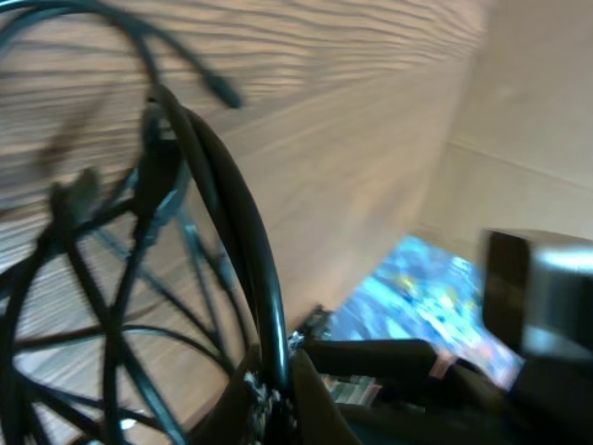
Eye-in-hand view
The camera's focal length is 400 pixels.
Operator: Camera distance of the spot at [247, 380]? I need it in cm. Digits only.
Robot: 7.3
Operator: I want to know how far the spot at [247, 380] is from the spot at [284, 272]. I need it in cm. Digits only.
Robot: 32.0
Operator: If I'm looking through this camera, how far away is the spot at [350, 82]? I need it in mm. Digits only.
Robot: 339
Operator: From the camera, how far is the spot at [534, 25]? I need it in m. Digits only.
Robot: 0.629
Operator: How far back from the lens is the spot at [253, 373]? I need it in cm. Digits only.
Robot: 7.6
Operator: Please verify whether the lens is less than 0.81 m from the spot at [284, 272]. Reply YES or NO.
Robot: YES.
